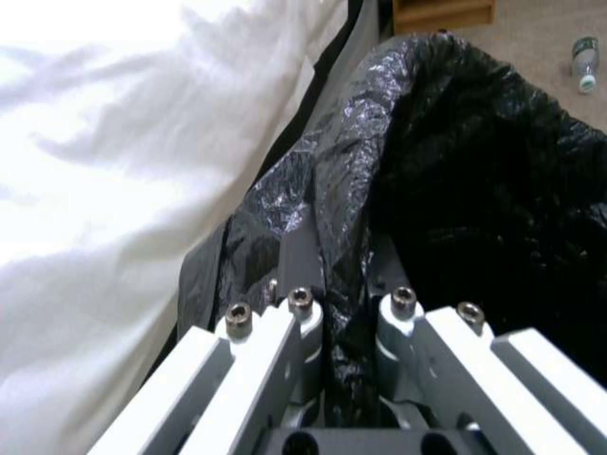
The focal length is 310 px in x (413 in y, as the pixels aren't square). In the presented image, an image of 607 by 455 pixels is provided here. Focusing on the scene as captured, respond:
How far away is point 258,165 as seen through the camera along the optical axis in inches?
17.65

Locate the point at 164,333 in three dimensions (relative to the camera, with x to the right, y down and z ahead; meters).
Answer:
(-0.144, 0.086, 0.320)

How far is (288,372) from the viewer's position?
81mm

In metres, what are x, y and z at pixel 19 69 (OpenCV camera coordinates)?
(-0.214, -0.088, 0.232)

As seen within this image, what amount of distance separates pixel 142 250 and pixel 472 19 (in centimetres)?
149.0

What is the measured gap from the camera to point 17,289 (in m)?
0.219

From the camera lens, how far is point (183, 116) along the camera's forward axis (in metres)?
0.318

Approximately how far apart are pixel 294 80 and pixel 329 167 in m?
0.461

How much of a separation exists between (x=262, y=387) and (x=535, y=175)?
0.158 metres

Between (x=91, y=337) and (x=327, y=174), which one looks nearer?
(x=327, y=174)

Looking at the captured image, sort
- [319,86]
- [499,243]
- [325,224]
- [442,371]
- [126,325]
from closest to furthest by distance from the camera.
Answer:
[442,371], [325,224], [499,243], [126,325], [319,86]

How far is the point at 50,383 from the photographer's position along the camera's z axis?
23.2 cm

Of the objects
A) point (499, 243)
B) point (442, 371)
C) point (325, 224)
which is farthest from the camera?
point (499, 243)

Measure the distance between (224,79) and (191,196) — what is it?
0.115m

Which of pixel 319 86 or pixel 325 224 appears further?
pixel 319 86

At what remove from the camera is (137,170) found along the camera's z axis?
11.20 inches

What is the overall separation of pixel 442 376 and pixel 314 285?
4.0cm

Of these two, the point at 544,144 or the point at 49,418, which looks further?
the point at 49,418

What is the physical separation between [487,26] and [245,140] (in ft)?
4.398

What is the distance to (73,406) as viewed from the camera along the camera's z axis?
0.243m

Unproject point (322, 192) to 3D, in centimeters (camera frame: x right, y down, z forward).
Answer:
(0.7, -0.9, 11.4)

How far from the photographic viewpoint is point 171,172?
1.013 ft

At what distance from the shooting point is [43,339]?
0.753 feet
